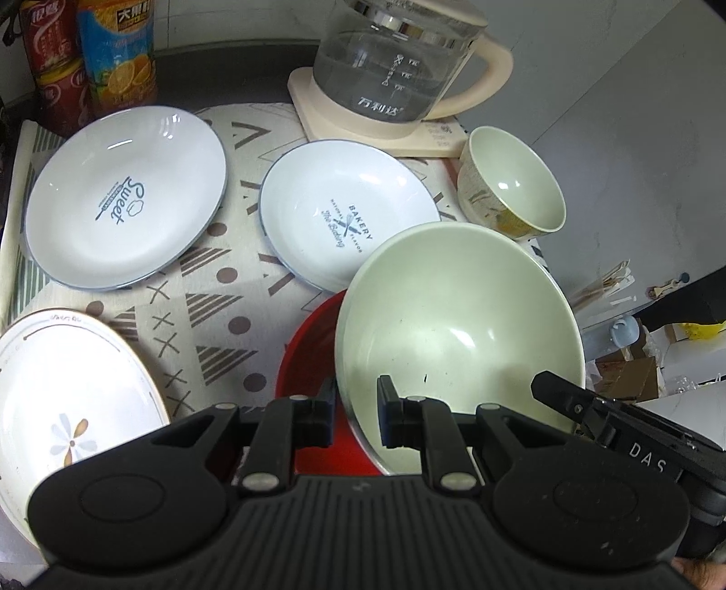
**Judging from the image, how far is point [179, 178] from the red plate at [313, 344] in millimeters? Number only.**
220

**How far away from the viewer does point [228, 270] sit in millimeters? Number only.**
273

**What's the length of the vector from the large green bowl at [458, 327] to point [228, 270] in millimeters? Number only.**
192

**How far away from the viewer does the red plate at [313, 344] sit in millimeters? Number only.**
200

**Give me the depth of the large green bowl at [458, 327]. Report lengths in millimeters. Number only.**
221

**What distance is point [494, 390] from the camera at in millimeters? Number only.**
210

